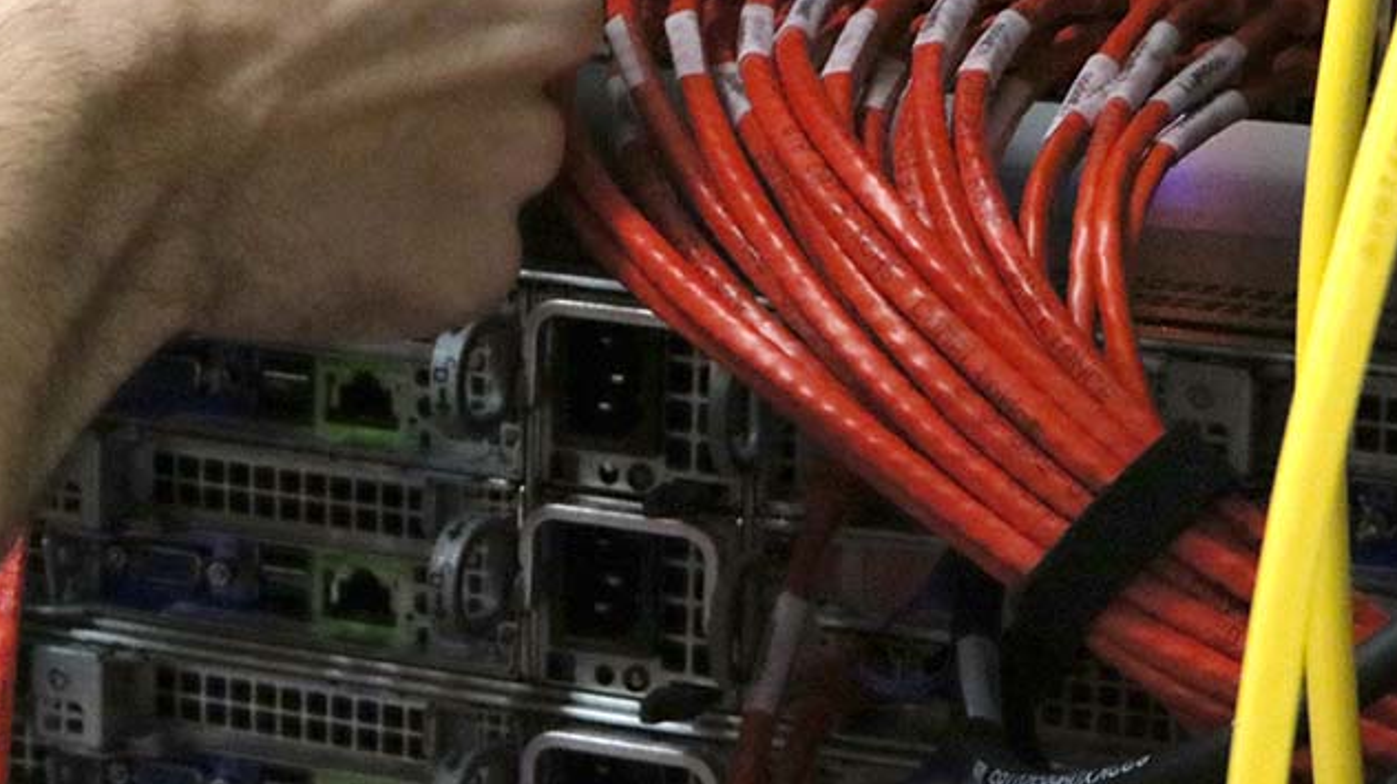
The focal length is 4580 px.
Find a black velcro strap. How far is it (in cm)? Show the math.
Pixel: (1101, 564)
Edges: (1002, 712), (1201, 433)
Size in the image = sqrt((1201 - 1002)^2 + (712 - 433)^2) = 343 px
Actual size ≈ 6.6 cm
Distance = focal length * actual size / size in the image = 4580 * 6.6 / 343 = 88.1 cm
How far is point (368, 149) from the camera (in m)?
0.968
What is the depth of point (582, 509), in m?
1.078
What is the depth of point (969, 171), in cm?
95.6
